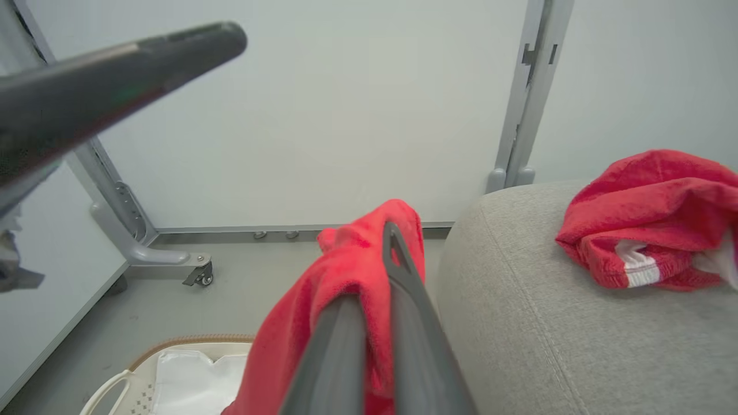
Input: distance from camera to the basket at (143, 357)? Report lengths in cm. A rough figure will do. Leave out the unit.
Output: 42
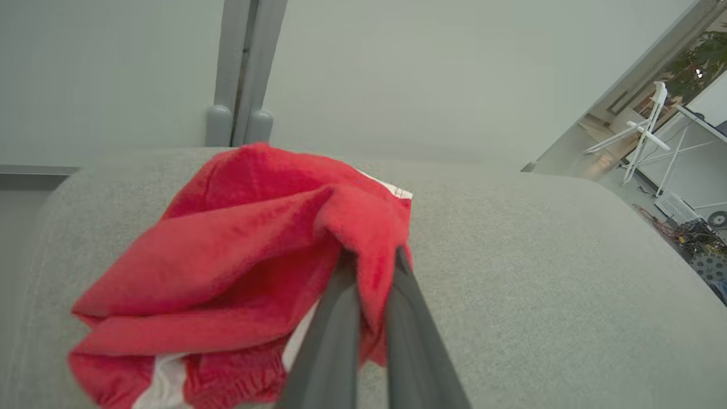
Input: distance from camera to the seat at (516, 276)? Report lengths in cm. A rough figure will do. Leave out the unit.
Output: 29
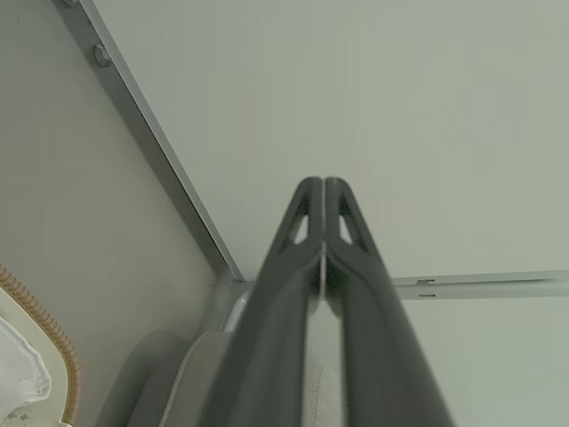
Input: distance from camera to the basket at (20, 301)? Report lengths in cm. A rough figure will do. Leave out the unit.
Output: 39
